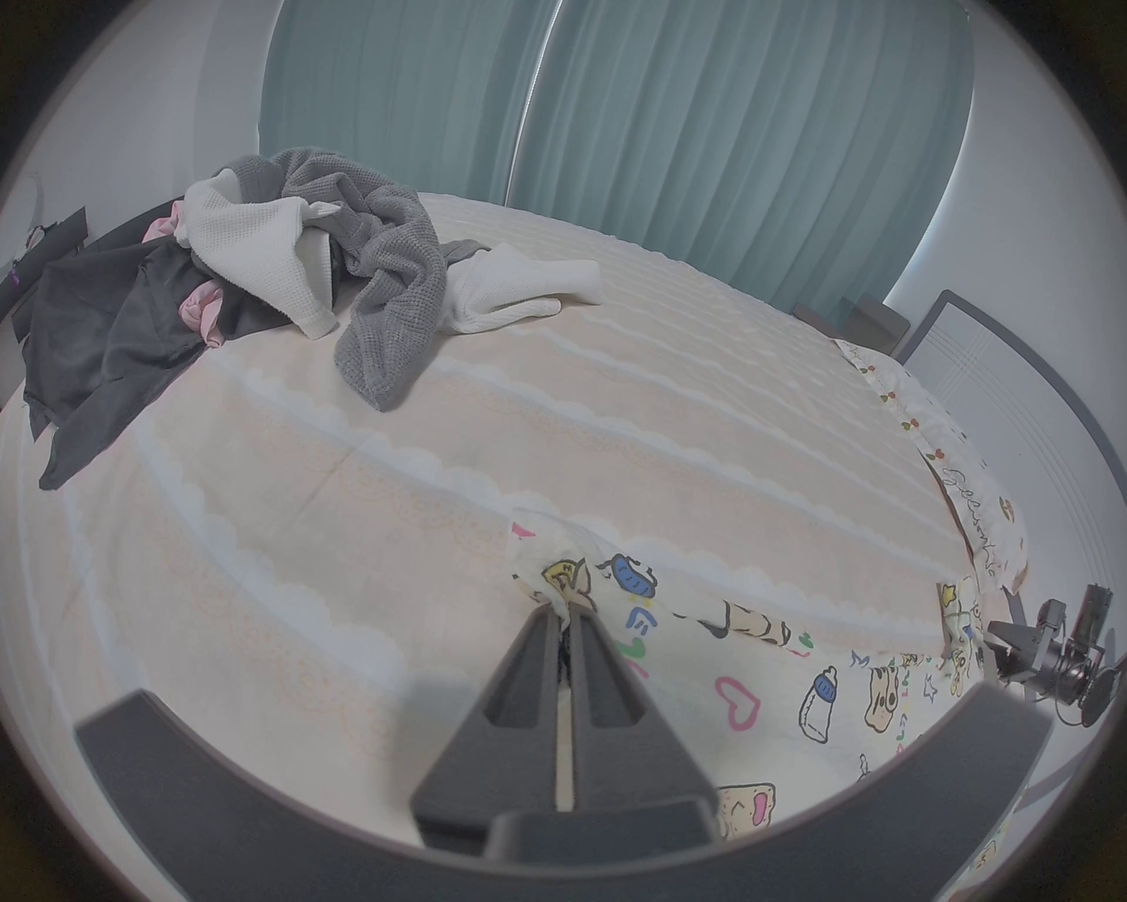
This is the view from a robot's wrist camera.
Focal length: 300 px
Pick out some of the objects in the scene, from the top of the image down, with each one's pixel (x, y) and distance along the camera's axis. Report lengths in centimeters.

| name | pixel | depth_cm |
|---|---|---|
| gray knit clothing | [384, 233] | 16.8 |
| white knit clothing | [500, 286] | 23.4 |

